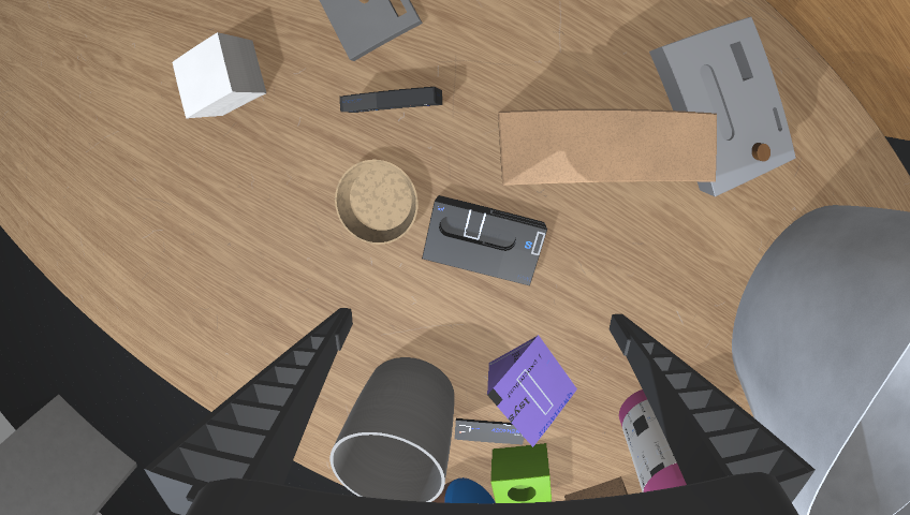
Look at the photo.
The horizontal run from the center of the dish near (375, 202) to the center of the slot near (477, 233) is 0.072 metres.
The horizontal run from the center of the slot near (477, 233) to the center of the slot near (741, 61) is 0.220 metres.
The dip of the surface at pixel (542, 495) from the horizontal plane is 0 degrees.
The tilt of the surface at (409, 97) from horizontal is 0 degrees.
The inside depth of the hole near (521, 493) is 0.016 metres.
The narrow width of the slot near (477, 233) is 0.014 metres.
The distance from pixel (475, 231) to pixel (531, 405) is 0.141 metres.
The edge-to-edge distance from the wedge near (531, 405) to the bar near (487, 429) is 0.013 metres.
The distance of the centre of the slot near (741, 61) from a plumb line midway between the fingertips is 0.216 metres.
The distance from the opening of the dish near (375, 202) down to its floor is 0.012 metres.
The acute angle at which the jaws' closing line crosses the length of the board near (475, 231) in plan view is 12 degrees.
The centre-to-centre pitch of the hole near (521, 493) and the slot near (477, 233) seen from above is 0.233 metres.
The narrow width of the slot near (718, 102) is 0.011 metres.
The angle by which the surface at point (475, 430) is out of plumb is 90 degrees.
